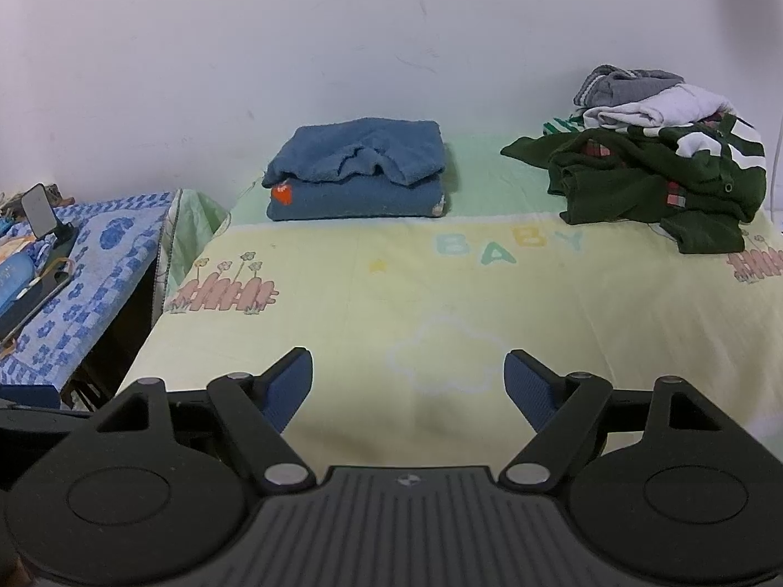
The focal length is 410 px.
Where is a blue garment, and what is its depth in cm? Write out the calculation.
Pixel: (405, 150)
Edge pixels: (278, 153), (444, 151)
Apparent size = √((444 - 278)² + (153 - 151)²) = 166 px
True size ≈ 21.0 cm
Depth = focal length · true size / apparent size = 410 · 21.0 / 166 = 51.9 cm
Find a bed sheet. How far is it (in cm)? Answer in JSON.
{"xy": [407, 313], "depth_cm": 35.2}
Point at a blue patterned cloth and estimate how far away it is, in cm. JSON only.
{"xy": [115, 247], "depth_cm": 49.5}
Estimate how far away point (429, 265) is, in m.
0.403
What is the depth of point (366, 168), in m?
0.457
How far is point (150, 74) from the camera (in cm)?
53.3
